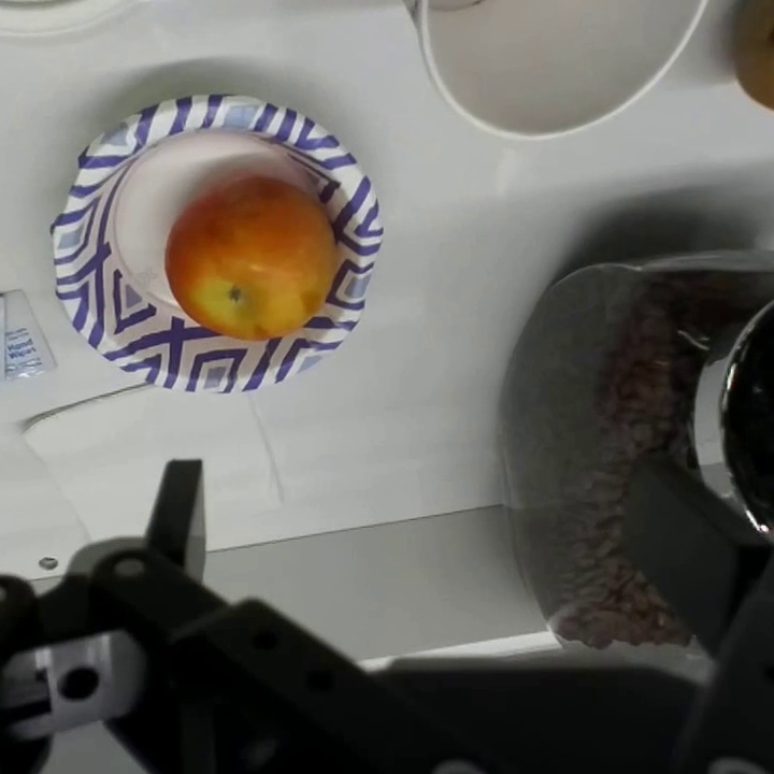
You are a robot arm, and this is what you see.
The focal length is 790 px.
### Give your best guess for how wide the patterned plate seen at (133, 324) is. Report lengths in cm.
about 14.0 cm

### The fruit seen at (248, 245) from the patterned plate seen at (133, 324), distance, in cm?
about 8.3 cm

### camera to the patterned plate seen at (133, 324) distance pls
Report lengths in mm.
about 382 mm

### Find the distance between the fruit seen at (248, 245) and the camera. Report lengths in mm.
about 328 mm

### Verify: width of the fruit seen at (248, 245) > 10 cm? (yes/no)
no

